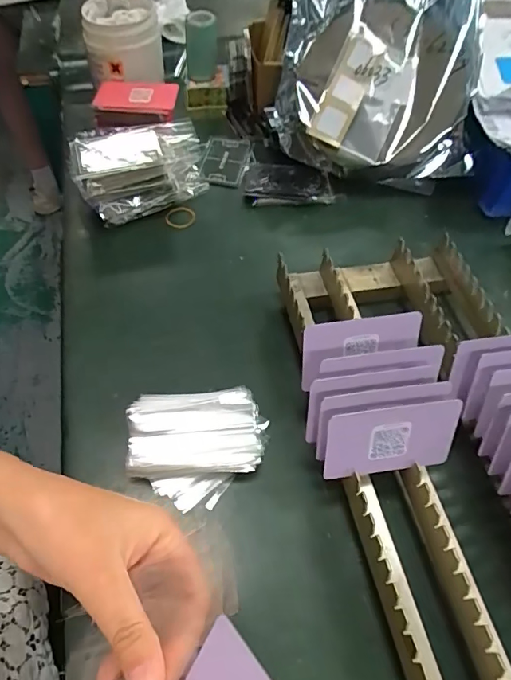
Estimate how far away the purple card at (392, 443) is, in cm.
29.1
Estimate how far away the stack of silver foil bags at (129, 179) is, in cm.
49.4
